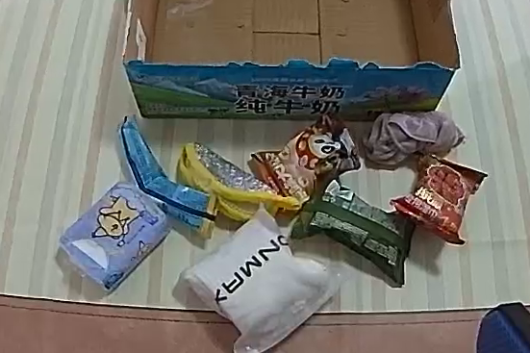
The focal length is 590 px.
Compared with the right side of the image, does the left side show more or less of the red packet located at <440, 197>?
A. less
B. more
Answer: A
If this photo were flipped horizontally, which side of the white pouch located at <263, 288> would the green packet located at <353, 225> appear on, left or right?
A. left
B. right
Answer: A
From the viewpoint of someone looking back toward the camera, is the green packet located at <353, 225> right of the white pouch located at <263, 288>?
A. no
B. yes
Answer: A
If image x increased to the left instead, would the x of the yellow pouch located at <229, 187> minus the x of the pale blue tissue pack be positive or negative?
A. negative
B. positive
Answer: A
If a robot correctly reported which side of the red packet located at <440, 197> the pale blue tissue pack is on, what did it report, right or left?
A. left
B. right
Answer: A
